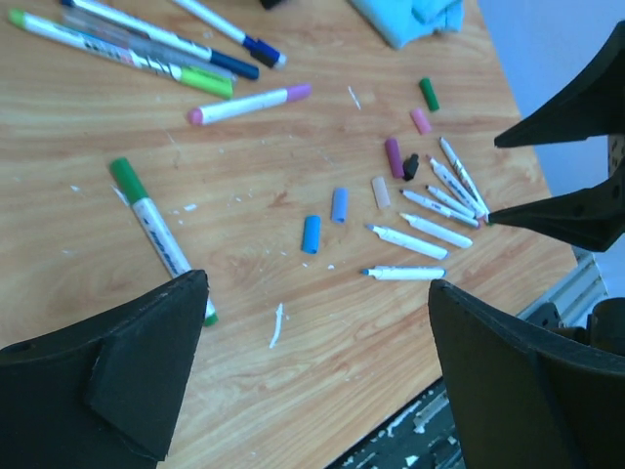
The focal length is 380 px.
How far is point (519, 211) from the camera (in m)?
0.277
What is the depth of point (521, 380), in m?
0.080
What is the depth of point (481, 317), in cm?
10.2
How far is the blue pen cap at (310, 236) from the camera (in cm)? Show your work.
Actual span ≈ 3.3 cm
Opposite edges: (309, 253), (313, 215)
Span in pixels = √((313 − 309)² + (253 − 215)²) = 38 px
Depth = focal length × actual span / span in pixels = 380 × 3.3 / 38 = 33.0 cm
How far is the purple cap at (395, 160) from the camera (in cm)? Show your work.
Actual span ≈ 4.4 cm
Opposite edges: (390, 138), (399, 178)
Span in pixels = √((399 − 390)² + (178 − 138)²) = 41 px
Depth = focal length × actual span / span in pixels = 380 × 4.4 / 41 = 40.8 cm
